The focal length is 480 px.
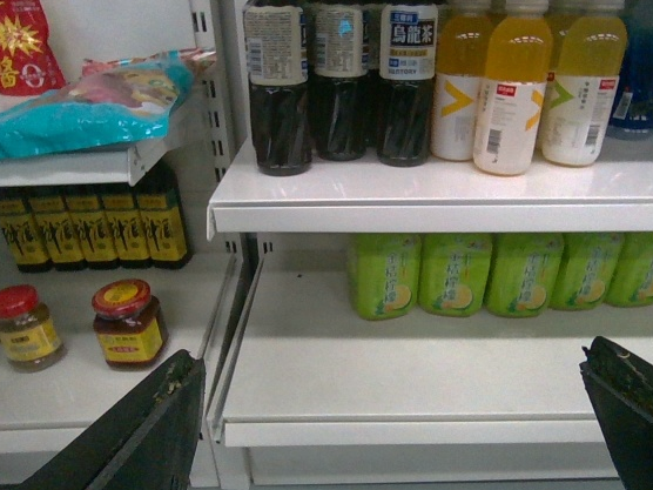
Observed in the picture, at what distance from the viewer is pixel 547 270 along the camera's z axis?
662 millimetres

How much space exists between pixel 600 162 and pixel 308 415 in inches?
18.73

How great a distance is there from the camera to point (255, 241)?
0.912m

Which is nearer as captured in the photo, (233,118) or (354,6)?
(354,6)

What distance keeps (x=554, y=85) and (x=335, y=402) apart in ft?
1.506

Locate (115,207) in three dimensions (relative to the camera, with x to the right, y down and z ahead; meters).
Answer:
(-0.349, -0.062, 0.802)

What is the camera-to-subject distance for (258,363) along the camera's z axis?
25.78 inches

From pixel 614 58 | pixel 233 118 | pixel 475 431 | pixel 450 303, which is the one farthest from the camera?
pixel 233 118

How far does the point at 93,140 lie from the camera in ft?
1.403

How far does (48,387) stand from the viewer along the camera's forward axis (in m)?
0.626

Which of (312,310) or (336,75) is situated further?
(312,310)

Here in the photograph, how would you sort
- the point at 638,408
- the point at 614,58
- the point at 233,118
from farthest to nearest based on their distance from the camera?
1. the point at 233,118
2. the point at 614,58
3. the point at 638,408

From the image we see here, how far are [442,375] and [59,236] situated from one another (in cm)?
67.1

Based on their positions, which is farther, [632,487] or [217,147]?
[217,147]

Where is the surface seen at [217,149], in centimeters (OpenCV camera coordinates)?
(-18.6, -16.4, 82.7)

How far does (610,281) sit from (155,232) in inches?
29.12

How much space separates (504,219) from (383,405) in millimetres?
275

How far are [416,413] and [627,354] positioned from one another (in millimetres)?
526

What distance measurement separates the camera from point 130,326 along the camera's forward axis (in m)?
0.605

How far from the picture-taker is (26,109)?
0.450m

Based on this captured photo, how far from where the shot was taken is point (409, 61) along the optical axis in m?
0.504

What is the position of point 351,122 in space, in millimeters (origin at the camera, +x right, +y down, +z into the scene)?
(30, -145, 562)

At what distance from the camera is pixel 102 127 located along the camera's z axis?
16.76 inches
